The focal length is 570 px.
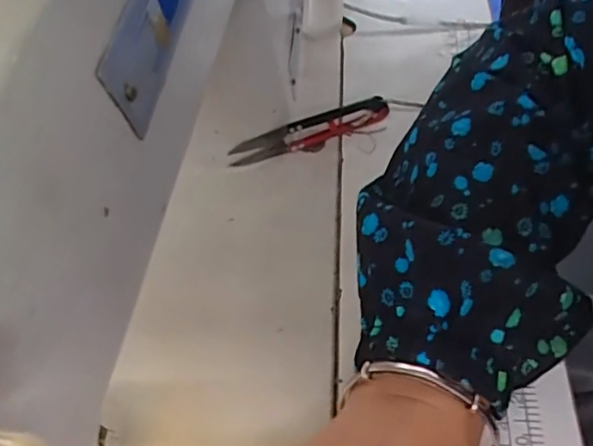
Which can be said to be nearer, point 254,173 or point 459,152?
point 459,152

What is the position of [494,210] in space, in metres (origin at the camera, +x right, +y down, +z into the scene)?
(0.091, -0.006, 0.263)

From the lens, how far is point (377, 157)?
0.370 meters

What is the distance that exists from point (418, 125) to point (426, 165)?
3.9 centimetres

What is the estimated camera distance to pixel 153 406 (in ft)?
0.955

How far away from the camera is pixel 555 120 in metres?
0.271

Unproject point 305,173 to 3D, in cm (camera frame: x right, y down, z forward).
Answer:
(0.6, -3.2, 37.0)

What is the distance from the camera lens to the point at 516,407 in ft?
0.891

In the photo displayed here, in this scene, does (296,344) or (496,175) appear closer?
(496,175)

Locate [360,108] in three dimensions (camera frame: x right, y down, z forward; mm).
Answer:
(41, -74, 370)

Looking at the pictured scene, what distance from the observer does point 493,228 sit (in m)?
0.260

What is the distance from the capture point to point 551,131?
0.272 m

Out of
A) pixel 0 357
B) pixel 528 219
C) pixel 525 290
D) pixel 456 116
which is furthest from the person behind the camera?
pixel 456 116

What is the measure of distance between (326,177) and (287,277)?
7.4 cm

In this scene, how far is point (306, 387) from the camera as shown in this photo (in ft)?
0.944

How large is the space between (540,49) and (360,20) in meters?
0.171

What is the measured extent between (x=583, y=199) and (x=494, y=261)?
77 millimetres

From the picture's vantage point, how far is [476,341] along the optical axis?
0.769 ft

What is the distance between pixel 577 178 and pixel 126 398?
246 millimetres

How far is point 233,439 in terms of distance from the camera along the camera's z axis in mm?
279

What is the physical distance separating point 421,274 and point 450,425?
62mm

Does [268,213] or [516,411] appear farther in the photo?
[268,213]

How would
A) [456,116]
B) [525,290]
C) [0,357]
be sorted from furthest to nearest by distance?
[456,116]
[525,290]
[0,357]
